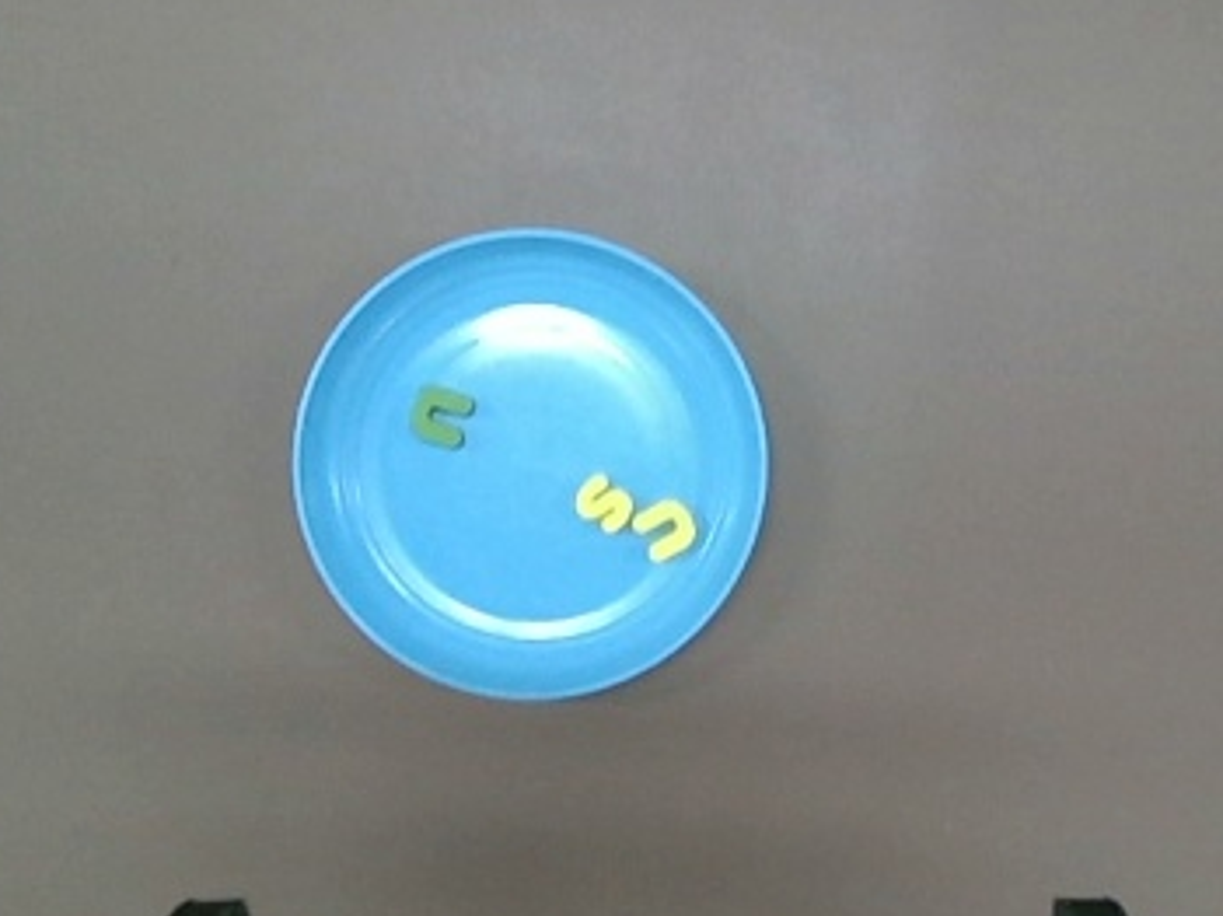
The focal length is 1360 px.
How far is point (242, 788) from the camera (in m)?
0.588
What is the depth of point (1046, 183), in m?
0.601
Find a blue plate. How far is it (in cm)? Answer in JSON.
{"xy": [487, 599], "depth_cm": 58.5}
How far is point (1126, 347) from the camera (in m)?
0.606
